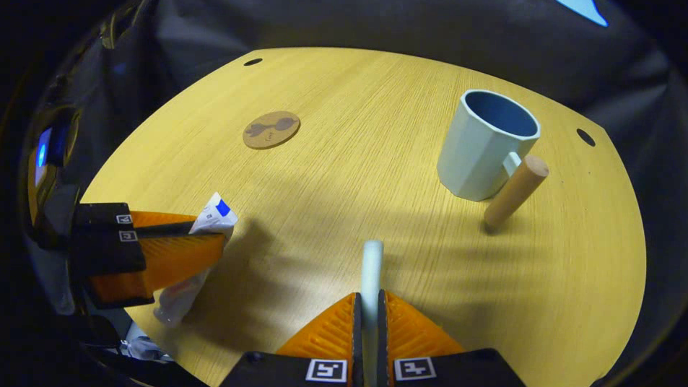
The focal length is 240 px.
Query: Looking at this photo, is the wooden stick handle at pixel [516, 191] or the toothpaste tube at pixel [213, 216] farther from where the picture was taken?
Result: the toothpaste tube
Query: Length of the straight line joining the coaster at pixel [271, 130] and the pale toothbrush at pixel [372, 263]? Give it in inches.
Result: 10.0 inches
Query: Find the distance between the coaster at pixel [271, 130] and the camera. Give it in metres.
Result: 0.304 metres
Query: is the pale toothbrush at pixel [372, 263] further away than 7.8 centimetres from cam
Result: yep
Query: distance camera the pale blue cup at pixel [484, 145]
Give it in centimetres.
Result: 15.4 centimetres
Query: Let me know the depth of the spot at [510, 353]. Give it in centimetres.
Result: 11.2 centimetres
